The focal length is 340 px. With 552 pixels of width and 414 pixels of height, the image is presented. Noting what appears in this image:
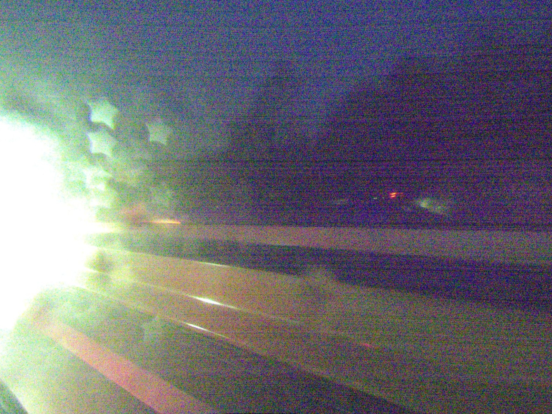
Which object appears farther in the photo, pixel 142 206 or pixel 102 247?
pixel 142 206

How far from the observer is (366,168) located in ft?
121

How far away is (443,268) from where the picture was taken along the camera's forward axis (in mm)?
4242

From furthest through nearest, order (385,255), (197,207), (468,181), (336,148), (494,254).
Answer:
1. (197,207)
2. (336,148)
3. (468,181)
4. (385,255)
5. (494,254)

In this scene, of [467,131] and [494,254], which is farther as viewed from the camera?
[467,131]

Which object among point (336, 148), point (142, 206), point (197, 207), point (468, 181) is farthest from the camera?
point (142, 206)

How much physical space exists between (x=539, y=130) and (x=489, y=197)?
20.1 feet

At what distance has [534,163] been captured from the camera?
85.9 feet

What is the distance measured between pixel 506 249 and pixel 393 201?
30125mm

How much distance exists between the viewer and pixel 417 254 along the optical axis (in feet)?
14.6

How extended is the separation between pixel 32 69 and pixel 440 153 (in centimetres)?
3285

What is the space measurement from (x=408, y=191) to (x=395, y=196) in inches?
164

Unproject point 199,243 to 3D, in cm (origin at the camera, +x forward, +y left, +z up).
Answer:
(723, 163, -76)

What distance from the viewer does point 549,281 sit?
12.0 feet

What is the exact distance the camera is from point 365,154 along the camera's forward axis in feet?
120

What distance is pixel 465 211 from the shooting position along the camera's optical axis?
29021 millimetres

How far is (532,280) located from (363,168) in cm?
3426

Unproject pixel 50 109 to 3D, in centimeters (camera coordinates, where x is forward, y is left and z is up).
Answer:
(144, 97, 41)

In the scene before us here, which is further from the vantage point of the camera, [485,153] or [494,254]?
[485,153]

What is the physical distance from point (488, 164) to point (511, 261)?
2637cm

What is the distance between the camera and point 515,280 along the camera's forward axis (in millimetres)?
3835

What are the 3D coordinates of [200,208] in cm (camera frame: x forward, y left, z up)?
(5517, 1231, -19)

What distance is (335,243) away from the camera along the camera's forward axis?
521 centimetres
